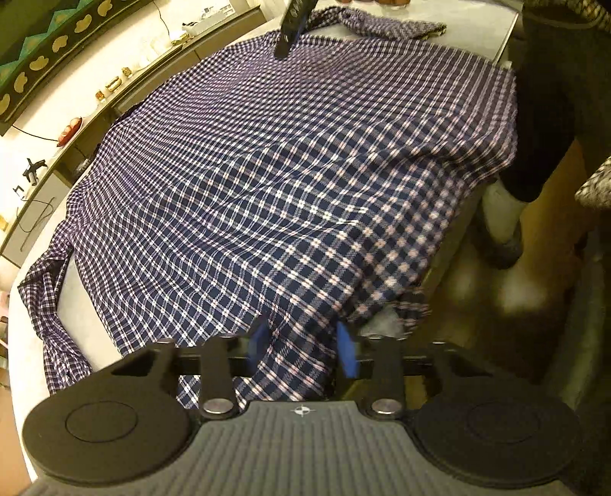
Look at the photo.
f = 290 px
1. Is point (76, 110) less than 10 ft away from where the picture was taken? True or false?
True.
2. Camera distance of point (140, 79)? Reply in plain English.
About 4.1 ft from the camera.
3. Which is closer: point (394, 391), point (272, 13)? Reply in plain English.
It's point (394, 391).
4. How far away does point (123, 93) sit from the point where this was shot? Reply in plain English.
Estimated at 4.0 ft.
